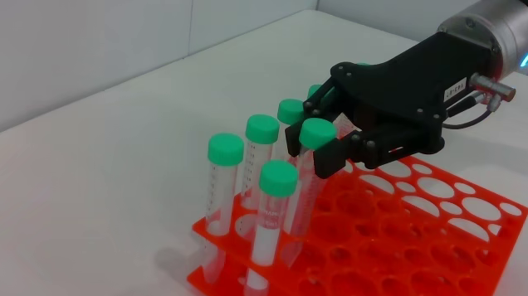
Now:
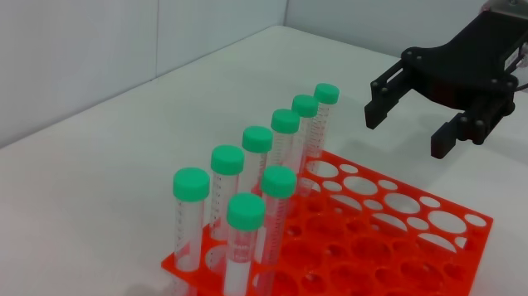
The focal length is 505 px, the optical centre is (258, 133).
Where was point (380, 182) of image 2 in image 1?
[414, 166]
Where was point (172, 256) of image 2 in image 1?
[203, 220]
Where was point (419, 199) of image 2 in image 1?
[454, 185]
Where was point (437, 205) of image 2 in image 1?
[472, 191]
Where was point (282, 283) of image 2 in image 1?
[310, 256]
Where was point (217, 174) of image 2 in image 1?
[251, 142]
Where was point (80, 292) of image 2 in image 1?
[113, 251]
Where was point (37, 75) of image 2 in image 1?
[79, 42]
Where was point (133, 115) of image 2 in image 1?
[168, 88]
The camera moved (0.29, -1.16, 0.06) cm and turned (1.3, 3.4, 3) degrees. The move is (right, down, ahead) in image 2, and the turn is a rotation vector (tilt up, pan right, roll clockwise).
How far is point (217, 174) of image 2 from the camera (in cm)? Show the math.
Match in image 1: (251, 142)
Lens distortion: small
Without the rotation = (251, 142) rotated by (-1.3, -3.4, -3) degrees = (222, 155)
Disparity in y = 155 - 174 = -19 px
Pixels from centre = 155 - 133 = 22 px
Depth = (focal length * move down - pixels from centre * move ahead) / disparity = (505 * (-1.16) - 22 * 0.06) / (-19) = (-585.8 - 1.32) / (-19) = -587.12 / (-19) = 30.9 cm
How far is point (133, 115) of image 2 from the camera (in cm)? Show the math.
Match in image 1: (168, 88)
Lens distortion: small
Without the rotation = (168, 88) rotated by (-1.3, -3.4, -3) degrees = (135, 105)
Disparity in y = 105 - 115 = -10 px
Pixels from centre = 105 - 133 = -28 px
Depth = (focal length * move down - pixels from centre * move ahead) / disparity = (505 * (-1.16) - (-28) * 0.06) / (-10) = (-585.8 - (-1.68)) / (-10) = -584.12 / (-10) = 58.4 cm
